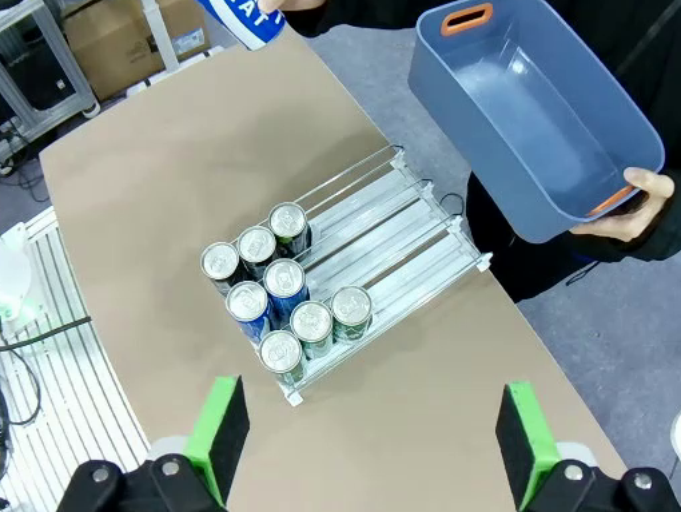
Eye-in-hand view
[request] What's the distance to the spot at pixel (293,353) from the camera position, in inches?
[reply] The camera is 22.0 inches from the spot at pixel (293,353).
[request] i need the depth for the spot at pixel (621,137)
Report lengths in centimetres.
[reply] Estimated at 50.2 centimetres.
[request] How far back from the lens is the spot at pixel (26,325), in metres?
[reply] The depth is 0.839 metres.
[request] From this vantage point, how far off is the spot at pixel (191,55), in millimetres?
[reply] About 2017 millimetres.
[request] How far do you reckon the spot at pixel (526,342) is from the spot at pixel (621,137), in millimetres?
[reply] Somewhere around 351 millimetres.
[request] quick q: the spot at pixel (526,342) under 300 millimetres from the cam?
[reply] no
